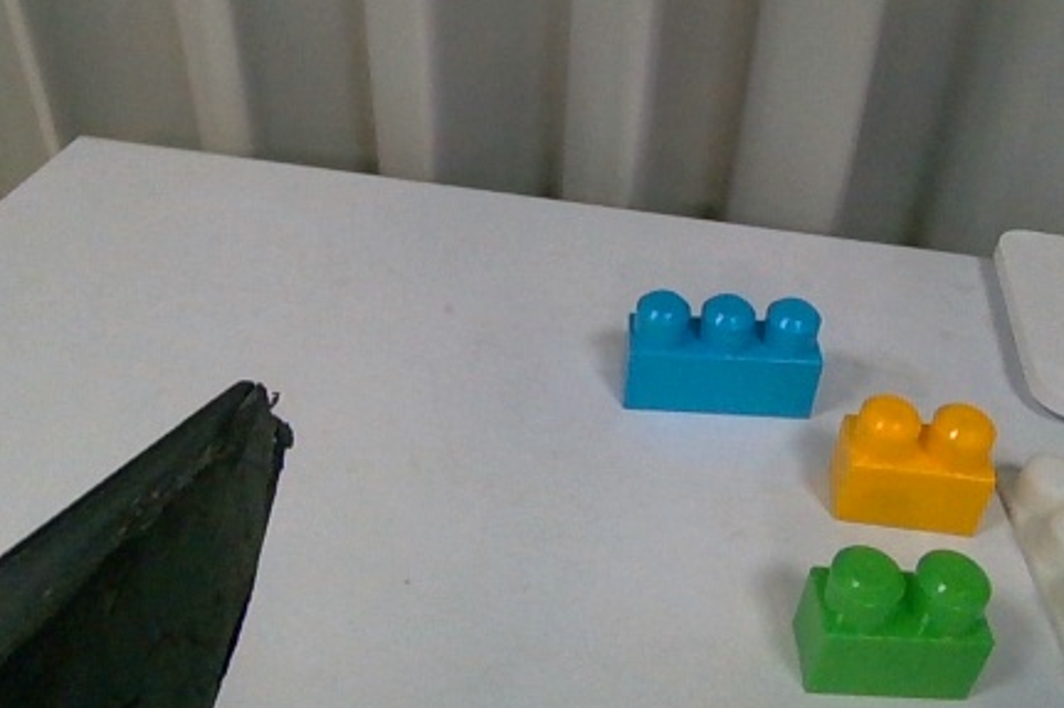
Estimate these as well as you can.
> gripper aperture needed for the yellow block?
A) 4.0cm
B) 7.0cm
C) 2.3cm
B
